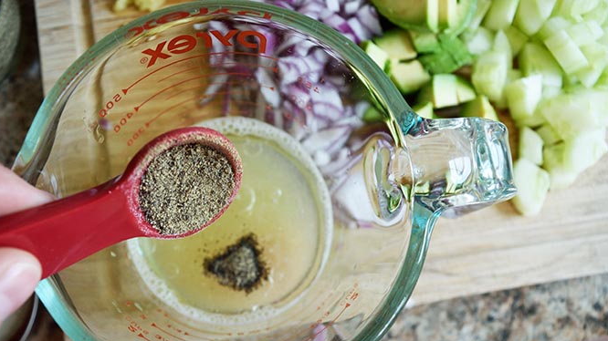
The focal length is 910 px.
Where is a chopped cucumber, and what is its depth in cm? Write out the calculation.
Location: (529, 187)
Edge pixels: (526, 159), (531, 214)
Size in the image = √((531 − 526)² + (214 − 159)²) = 55 px
Physical size ≈ 2.2 cm
Distance from the camera = focal length × physical size ÷ size in the image = 910 × 2.2 ÷ 55 = 36.4 cm
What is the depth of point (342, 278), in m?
0.323
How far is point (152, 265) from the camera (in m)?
0.332
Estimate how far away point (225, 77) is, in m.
0.333
